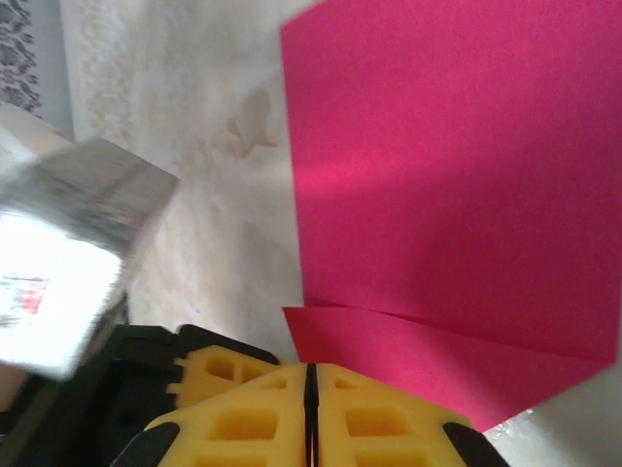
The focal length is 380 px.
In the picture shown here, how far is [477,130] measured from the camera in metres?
0.089

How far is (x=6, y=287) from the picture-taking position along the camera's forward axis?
6.8cm

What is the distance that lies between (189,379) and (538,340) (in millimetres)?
96

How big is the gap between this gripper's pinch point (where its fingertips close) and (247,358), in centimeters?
5.0

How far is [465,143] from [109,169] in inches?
3.21

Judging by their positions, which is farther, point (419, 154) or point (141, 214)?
point (419, 154)

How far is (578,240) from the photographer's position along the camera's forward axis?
75 mm

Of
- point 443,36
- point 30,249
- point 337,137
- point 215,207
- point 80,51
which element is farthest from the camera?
point 80,51

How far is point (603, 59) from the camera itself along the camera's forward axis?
6.9 cm

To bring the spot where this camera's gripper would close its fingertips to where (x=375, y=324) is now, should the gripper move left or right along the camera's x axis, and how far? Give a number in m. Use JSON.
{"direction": "right", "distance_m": 0.020}

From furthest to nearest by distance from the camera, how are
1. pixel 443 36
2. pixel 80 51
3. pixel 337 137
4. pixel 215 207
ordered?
pixel 80 51
pixel 215 207
pixel 337 137
pixel 443 36

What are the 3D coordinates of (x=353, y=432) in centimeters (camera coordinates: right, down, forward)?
(0.8, 3.6, 7.1)

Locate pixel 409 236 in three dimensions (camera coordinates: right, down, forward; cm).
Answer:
(2.8, 0.0, 10.8)

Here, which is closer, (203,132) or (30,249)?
(30,249)

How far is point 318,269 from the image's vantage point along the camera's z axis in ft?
0.464

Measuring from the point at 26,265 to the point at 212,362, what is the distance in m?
0.074

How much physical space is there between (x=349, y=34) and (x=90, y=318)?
105mm

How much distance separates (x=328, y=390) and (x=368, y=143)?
73 millimetres

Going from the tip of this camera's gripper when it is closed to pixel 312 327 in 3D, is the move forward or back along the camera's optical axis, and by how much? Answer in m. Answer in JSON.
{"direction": "forward", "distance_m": 0.049}

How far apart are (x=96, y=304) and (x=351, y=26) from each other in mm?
103

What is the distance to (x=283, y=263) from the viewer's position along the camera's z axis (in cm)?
16.0

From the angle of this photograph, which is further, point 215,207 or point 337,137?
point 215,207

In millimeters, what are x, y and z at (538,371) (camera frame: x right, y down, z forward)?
(50, 29, 84)

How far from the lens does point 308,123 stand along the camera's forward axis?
0.450ft

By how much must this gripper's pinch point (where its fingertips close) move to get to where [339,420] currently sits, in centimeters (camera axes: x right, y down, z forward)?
(0.4, -0.4, -2.9)

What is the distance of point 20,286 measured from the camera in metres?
0.068

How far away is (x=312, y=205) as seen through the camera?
0.140m
